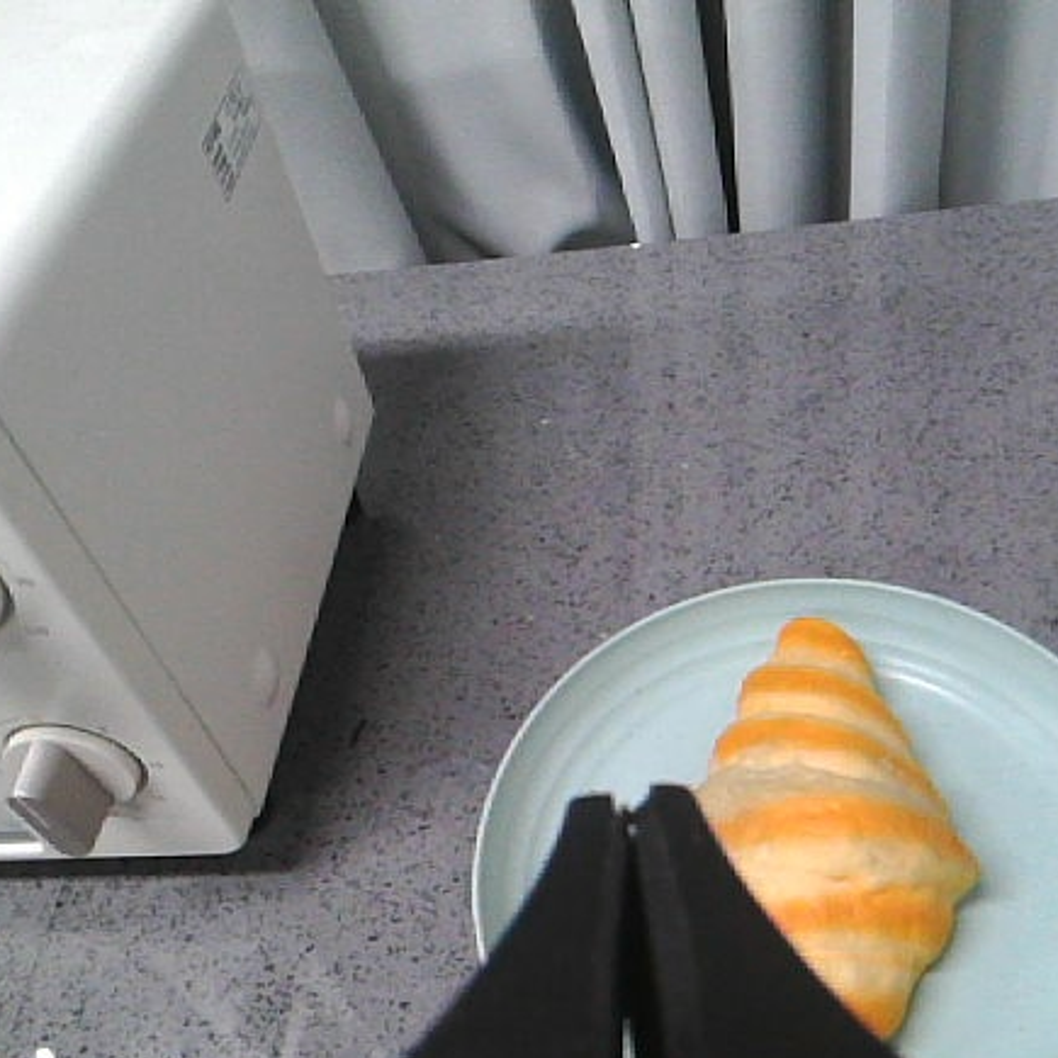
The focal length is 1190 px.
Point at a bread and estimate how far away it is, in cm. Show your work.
Position in the image: (820, 803)
Endpoints: (751, 673), (918, 979)
Apparent size = √((918 − 751)² + (979 − 673)²) = 349 px
Real size ≈ 10.1 cm
Distance from the camera = focal length × real size / apparent size = 1190 × 10.1 / 349 = 34.4 cm
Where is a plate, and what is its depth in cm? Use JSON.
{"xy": [1044, 1020], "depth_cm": 32.1}
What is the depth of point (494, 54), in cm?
58.1
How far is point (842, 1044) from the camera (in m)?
0.072
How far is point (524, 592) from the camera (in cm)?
45.6
